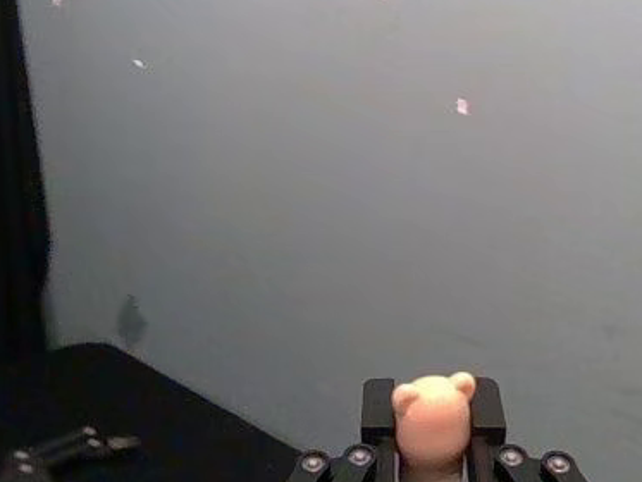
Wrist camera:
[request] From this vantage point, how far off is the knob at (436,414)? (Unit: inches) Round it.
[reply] 6 in, roughly.
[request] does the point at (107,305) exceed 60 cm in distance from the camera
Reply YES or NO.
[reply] YES
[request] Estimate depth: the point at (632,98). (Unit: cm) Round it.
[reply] The point at (632,98) sits about 40 cm away.
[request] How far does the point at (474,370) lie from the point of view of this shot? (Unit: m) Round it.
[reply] The depth is 0.54 m.
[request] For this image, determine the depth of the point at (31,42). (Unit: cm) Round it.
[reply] The point at (31,42) sits about 94 cm away.
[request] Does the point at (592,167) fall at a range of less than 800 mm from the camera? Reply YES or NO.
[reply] YES
